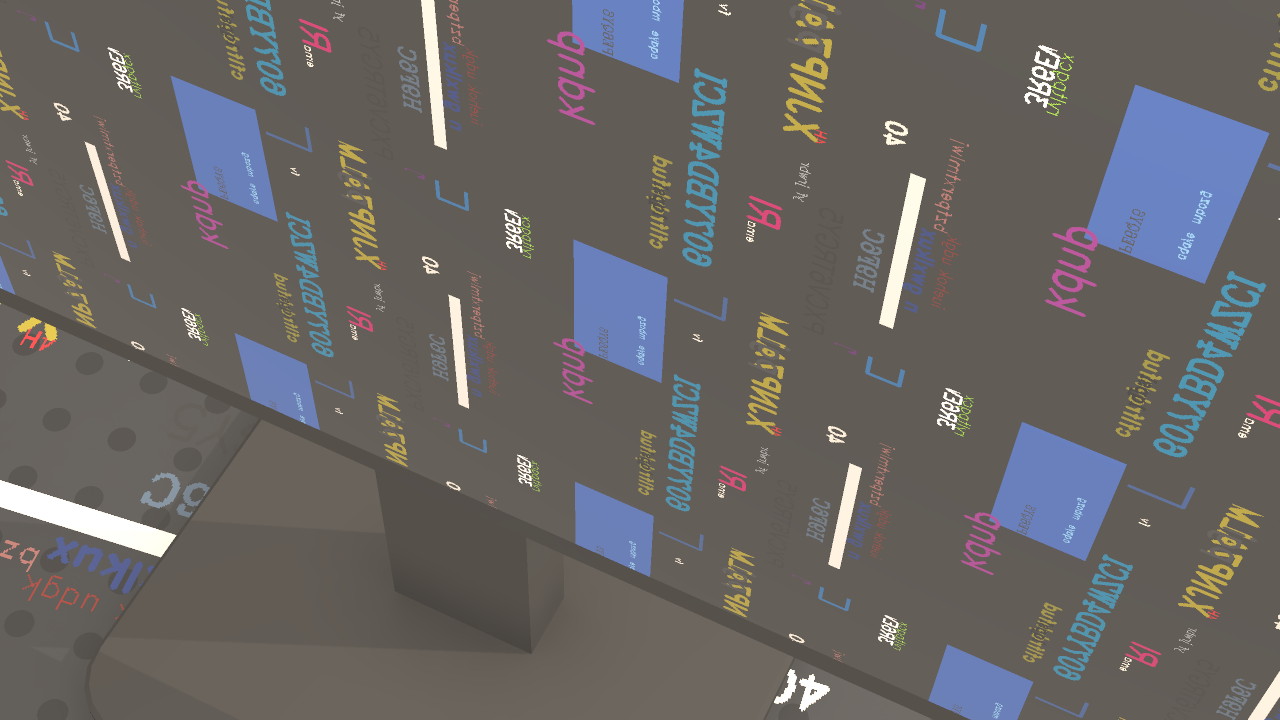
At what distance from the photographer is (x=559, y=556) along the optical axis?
696 mm

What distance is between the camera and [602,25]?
0.419 metres

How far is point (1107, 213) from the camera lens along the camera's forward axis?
1.290 ft

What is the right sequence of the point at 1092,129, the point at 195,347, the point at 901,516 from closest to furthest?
the point at 1092,129
the point at 901,516
the point at 195,347

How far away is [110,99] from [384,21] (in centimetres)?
11.5

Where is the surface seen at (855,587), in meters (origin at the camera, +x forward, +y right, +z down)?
(0.551, 0.058, 0.062)

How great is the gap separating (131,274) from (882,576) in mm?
240

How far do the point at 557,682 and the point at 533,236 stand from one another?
0.259 metres

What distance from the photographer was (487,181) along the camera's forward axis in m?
0.482

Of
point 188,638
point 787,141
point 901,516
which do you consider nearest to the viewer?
point 787,141

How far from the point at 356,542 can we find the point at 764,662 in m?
0.153

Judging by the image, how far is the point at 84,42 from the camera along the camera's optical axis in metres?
0.516

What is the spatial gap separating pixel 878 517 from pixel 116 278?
246 millimetres

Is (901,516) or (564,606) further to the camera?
(564,606)

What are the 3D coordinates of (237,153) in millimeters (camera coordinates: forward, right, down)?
(524, -103, -53)

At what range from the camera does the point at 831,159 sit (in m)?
0.418

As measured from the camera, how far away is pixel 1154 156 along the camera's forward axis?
0.376 metres

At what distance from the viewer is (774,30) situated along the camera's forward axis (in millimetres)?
396

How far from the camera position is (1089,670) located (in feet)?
1.734

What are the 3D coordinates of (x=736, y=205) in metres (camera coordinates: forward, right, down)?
(0.445, 0.021, -0.034)

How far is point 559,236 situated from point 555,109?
4.6cm

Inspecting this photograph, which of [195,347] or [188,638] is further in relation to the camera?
[188,638]
